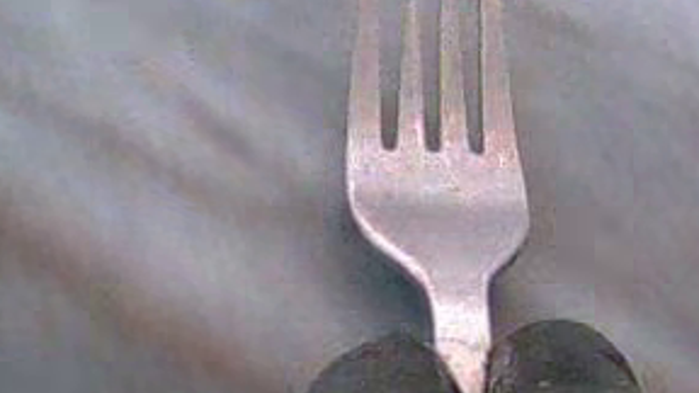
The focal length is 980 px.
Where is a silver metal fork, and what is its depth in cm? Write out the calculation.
Pixel: (445, 207)
Edge pixels: (348, 161), (514, 140)
Apparent size = √((514 − 348)² + (161 − 140)²) = 167 px
Real size ≈ 2.3 cm
Distance from the camera = focal length × real size / apparent size = 980 × 2.3 / 167 = 13.5 cm
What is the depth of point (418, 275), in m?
0.12
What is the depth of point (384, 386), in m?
0.08
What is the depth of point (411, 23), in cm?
15.3
